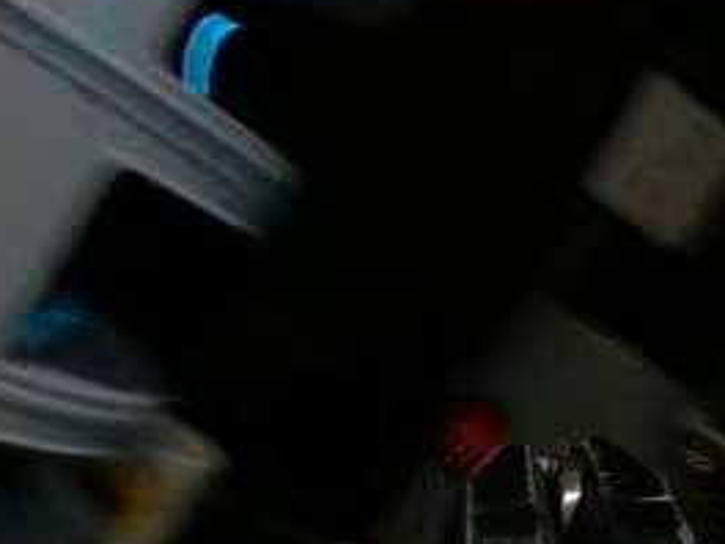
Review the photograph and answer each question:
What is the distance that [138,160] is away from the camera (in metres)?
0.378

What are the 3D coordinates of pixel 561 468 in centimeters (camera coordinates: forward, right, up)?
(10.1, 1.9, -1.8)

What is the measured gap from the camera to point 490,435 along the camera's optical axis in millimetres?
601

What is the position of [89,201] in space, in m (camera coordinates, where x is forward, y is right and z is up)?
(0.375, -0.088, 0.022)

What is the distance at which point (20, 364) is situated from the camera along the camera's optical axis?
1.255ft

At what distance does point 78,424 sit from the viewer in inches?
15.90

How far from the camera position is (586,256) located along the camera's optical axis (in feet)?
2.612

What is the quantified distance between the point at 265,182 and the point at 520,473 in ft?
1.123

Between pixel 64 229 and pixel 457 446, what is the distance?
1.033ft

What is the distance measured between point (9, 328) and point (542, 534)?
31.6 centimetres

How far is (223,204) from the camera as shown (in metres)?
0.416

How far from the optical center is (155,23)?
369 mm

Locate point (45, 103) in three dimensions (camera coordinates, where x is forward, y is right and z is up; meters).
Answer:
(0.360, -0.097, 0.052)

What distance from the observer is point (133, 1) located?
36.4 centimetres

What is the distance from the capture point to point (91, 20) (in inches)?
14.12
